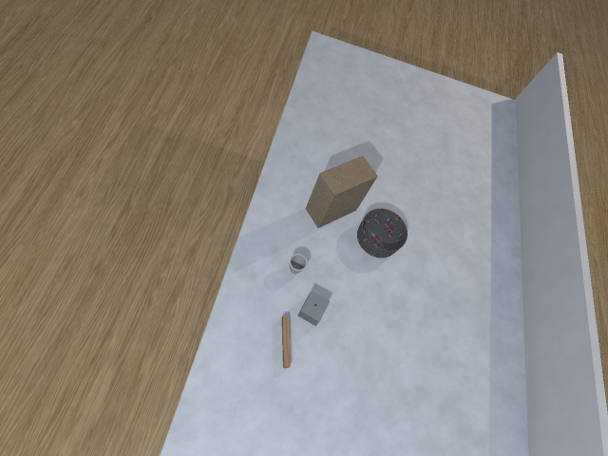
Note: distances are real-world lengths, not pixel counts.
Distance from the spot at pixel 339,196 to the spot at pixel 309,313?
295 millimetres.
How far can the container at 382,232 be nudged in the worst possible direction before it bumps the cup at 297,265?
176 millimetres.
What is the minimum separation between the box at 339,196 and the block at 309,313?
199 millimetres.
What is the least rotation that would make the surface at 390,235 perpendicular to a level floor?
89°.
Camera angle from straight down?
29°.
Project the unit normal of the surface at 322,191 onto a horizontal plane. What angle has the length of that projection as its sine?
90°.
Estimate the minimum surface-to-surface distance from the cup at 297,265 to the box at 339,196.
117 millimetres.
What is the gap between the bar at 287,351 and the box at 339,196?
269 millimetres.
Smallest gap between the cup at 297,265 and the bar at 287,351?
111 millimetres.
